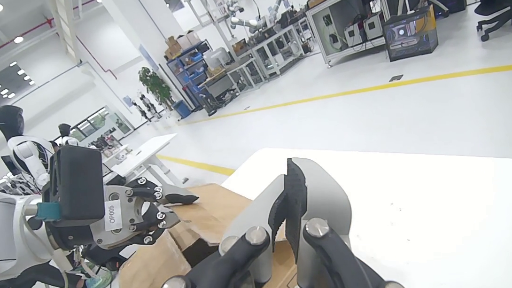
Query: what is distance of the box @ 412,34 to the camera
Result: 95.0 inches
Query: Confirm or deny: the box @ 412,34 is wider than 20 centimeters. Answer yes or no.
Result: Yes
